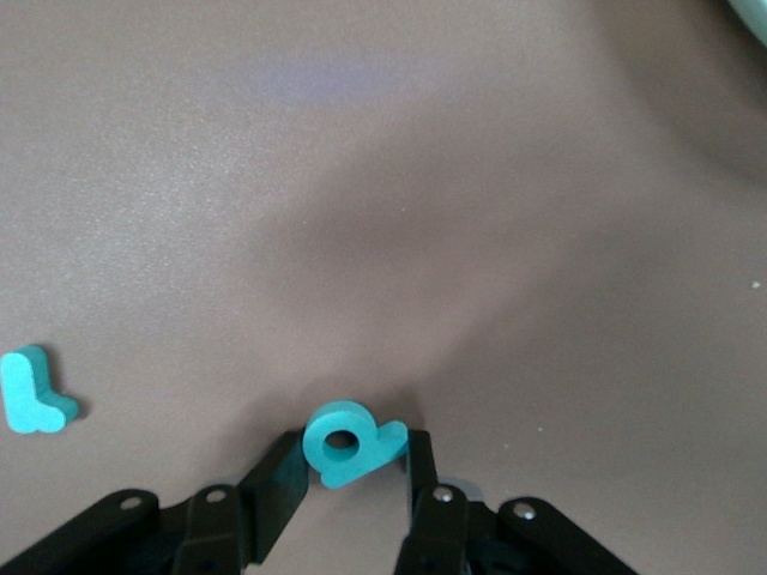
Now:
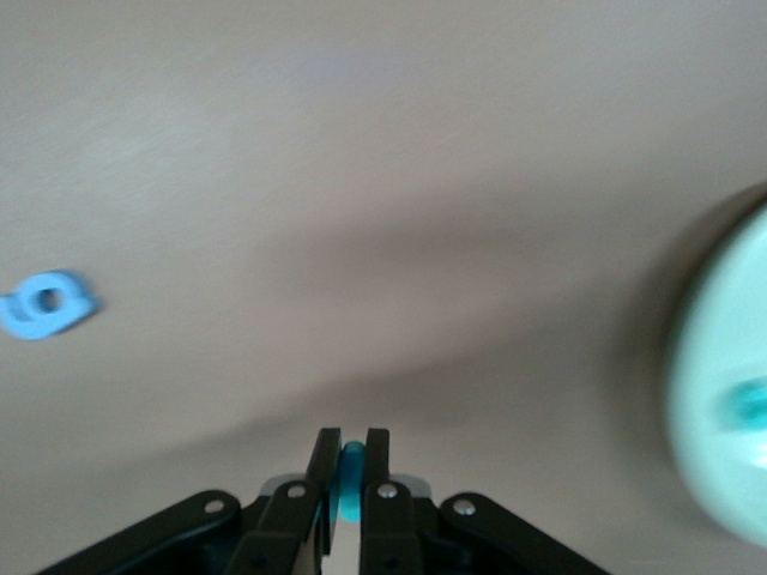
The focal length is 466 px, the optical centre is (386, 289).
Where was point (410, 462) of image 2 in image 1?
[310, 229]
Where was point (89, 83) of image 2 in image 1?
out of view
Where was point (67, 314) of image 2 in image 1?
out of view
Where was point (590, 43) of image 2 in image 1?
out of view
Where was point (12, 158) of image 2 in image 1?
out of view
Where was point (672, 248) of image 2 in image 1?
out of view
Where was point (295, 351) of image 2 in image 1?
[62, 99]
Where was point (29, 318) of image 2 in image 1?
out of view
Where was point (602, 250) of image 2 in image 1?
out of view
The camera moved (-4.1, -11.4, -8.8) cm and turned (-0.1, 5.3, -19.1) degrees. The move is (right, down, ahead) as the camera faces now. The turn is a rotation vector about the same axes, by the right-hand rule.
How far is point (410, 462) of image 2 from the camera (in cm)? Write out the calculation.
Match in image 1: (310, 229)
Lens distortion: small
Without the rotation = (310, 229) rotated by (0.1, -5.3, 19.1) degrees = (290, 198)
Disparity in y = 198 - 462 = -264 px
Pixels from centre = 198 - 289 = -91 px
Depth = (focal length * move down - pixels from centre * move ahead) / disparity = (466 * (-11.4) - (-91) * (-8.8)) / (-264) = (-5312.4 - 800.8) / (-264) = -6113.2 / (-264) = 23.2 cm
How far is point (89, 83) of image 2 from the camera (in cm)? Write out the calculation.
Match in image 1: out of view, so can't triangulate
Depth by eye ≈ 18.4 cm
